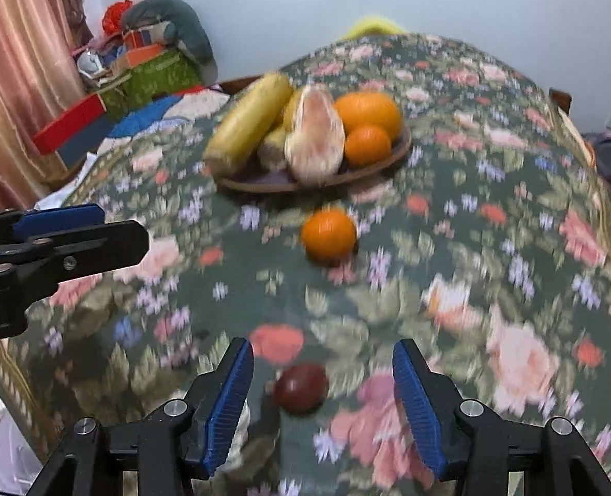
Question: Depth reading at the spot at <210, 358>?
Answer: 15.7cm

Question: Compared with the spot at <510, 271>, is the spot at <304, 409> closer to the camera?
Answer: Yes

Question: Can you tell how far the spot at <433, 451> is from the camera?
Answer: 6.1cm

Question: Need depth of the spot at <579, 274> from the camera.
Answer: 17.0cm

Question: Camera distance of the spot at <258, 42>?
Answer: 138.4cm

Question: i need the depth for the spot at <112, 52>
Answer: 130.6cm

